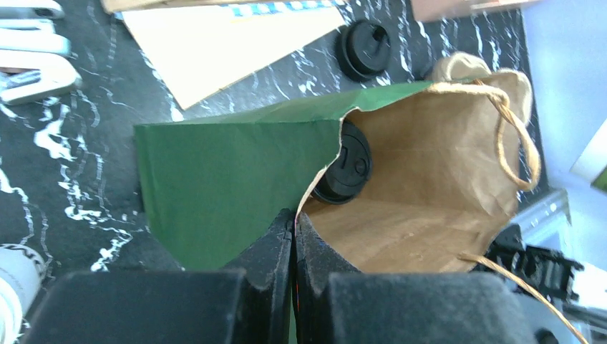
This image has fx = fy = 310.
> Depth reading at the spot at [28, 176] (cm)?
31.3 centimetres
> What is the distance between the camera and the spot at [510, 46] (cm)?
62.4 centimetres
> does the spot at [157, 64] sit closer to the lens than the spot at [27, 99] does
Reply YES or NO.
NO
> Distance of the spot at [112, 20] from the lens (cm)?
33.6 centimetres
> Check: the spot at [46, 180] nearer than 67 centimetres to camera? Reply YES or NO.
YES
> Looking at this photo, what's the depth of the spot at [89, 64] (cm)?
33.0 centimetres
